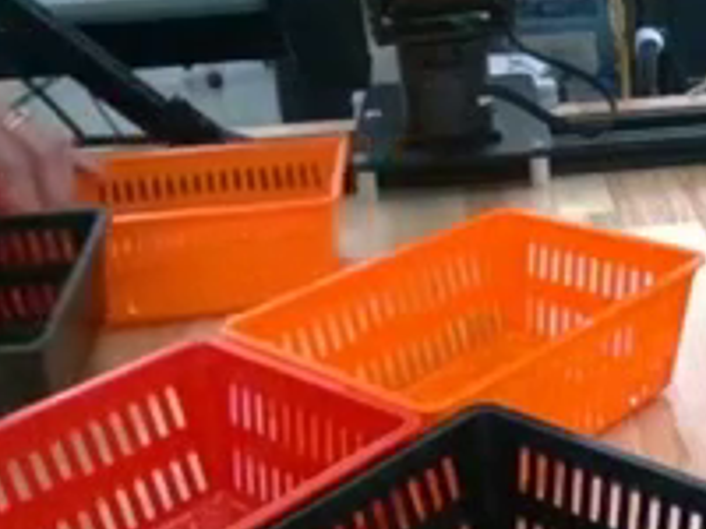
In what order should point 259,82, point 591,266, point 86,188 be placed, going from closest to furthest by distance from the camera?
point 591,266 → point 86,188 → point 259,82

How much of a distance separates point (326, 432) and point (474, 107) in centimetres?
42.2

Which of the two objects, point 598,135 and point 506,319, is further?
point 598,135

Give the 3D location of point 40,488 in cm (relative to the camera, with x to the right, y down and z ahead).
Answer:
(-10.1, 7.6, 40.7)

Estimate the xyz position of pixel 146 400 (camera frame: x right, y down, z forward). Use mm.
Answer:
(-70, 49, 428)

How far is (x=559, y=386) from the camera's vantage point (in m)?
0.427

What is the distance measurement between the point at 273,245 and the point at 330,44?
25.46 inches

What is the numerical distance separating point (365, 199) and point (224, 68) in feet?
2.008

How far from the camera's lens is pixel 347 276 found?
50.9 cm

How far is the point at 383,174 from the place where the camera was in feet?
2.608

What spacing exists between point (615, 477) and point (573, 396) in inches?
4.49

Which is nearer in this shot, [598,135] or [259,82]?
[598,135]

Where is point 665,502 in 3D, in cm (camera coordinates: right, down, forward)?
(8.8, 6.7, 31.1)

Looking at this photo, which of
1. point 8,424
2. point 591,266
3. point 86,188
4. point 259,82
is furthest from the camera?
point 259,82

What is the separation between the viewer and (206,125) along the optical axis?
0.810 m

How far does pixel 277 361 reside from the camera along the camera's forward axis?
0.414 meters

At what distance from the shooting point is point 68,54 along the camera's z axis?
0.797 metres

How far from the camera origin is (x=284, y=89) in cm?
125.8

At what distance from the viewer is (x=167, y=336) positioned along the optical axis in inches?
24.20

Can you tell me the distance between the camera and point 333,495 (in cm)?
32.6

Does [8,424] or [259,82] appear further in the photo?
[259,82]

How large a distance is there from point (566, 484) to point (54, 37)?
1.810 feet

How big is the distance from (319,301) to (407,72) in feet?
1.006
